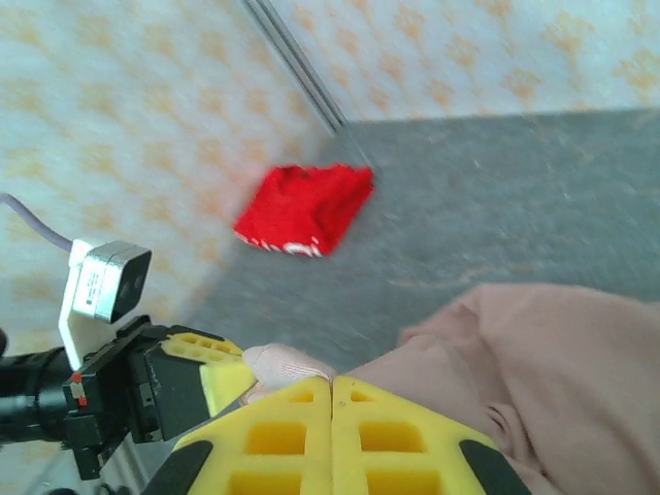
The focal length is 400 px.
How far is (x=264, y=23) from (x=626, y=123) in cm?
61.9

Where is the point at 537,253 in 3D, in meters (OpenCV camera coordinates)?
(0.218, 0.010, 0.429)

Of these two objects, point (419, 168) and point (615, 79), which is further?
point (419, 168)

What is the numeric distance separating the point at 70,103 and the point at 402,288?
0.563 meters

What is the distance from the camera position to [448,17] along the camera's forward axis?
1.808ft

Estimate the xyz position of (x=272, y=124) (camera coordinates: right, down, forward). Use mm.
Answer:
(-126, -246, 827)

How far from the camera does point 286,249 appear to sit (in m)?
0.665

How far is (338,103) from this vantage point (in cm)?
87.2

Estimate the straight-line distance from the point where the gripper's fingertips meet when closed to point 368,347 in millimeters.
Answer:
393

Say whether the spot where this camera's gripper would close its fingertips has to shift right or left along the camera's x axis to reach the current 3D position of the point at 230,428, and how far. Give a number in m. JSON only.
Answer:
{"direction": "left", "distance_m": 0.018}

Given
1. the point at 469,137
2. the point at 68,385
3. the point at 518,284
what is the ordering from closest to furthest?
the point at 68,385 → the point at 518,284 → the point at 469,137

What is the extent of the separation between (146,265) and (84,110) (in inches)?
19.32

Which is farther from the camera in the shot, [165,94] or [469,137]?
[165,94]

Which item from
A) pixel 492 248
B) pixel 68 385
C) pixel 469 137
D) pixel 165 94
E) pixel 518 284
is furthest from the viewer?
pixel 165 94

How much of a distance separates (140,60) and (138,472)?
2.057 feet

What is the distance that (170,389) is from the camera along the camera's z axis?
0.250 meters

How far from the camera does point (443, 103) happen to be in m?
0.682

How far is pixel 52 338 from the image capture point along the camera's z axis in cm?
64.8

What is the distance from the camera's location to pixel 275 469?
0.058 meters

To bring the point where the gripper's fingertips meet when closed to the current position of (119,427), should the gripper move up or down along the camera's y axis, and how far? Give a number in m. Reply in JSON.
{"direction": "down", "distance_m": 0.077}

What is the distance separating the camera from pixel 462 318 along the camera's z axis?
40.6cm

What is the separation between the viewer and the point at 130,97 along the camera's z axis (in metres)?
0.654

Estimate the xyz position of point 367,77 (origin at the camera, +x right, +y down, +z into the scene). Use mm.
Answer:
(62, -311, 750)

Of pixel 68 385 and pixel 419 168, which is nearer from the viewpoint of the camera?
pixel 68 385

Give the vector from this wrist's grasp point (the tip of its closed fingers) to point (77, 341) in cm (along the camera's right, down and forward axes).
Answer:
(-15.5, 2.4, 14.7)

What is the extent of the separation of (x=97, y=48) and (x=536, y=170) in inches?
25.99

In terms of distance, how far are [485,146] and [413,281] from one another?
0.236m
